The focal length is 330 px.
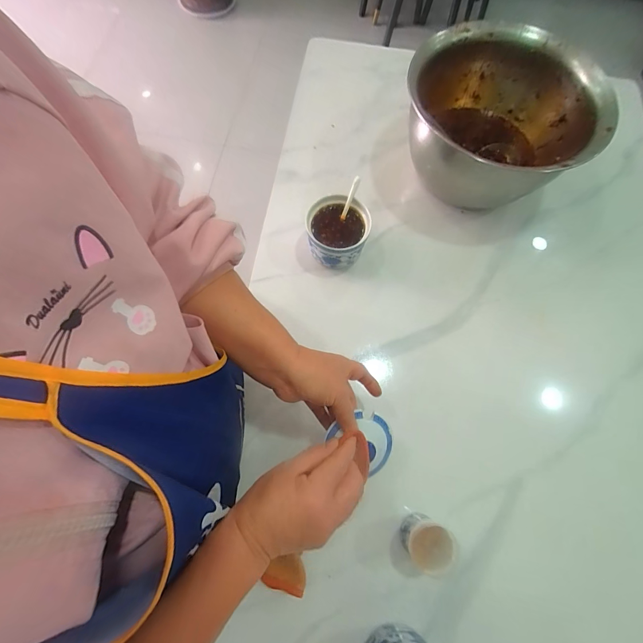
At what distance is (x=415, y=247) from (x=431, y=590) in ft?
1.545

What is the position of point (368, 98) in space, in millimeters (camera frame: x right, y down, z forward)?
(95, -452, 674)

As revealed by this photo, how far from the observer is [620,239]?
1.716ft

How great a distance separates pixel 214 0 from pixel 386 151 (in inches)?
75.37

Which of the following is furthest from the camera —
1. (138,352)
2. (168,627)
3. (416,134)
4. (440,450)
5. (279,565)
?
(416,134)

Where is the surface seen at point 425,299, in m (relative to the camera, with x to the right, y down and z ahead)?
(0.164, -0.035, 0.522)

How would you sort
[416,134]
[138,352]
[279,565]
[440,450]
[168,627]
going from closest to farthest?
[138,352] → [168,627] → [279,565] → [440,450] → [416,134]

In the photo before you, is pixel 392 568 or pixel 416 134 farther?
pixel 416 134

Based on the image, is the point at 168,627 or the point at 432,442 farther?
the point at 432,442

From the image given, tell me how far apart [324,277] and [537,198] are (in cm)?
37.2

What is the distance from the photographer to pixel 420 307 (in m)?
0.518

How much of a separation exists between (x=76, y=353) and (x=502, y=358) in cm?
50.2

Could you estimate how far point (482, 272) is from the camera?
0.528m

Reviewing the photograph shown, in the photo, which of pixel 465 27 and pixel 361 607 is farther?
pixel 465 27

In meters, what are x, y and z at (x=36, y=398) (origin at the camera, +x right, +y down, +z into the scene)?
(-0.132, 0.035, 0.154)

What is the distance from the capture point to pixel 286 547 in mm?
287

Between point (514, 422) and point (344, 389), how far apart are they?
0.935ft

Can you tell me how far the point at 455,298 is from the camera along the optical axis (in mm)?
516

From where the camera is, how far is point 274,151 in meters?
1.505

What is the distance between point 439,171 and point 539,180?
140 mm

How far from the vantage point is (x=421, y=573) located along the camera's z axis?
0.401m

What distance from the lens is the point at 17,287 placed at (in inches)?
5.54

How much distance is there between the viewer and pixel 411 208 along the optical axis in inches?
22.51
